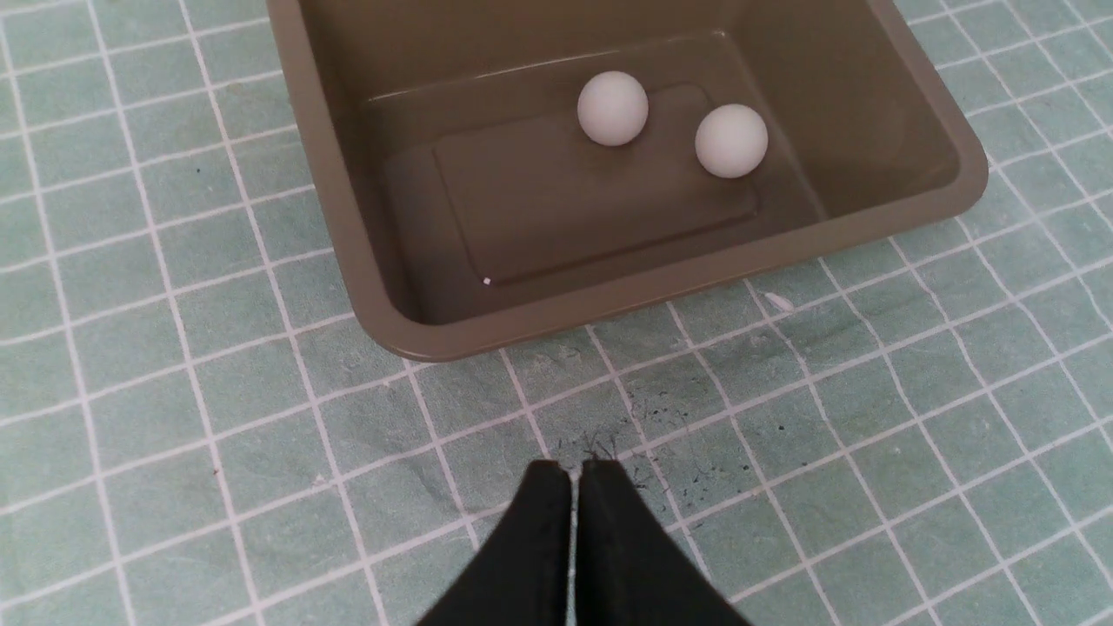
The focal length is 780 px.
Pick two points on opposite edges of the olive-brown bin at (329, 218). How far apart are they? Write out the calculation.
Real span ≈ 30.6 cm
Edges: (313, 181), (987, 181)
Span in the image = 987 − 313 = 674 px
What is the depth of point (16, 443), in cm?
34.9
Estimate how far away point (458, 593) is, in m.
0.080
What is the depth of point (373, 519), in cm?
35.7
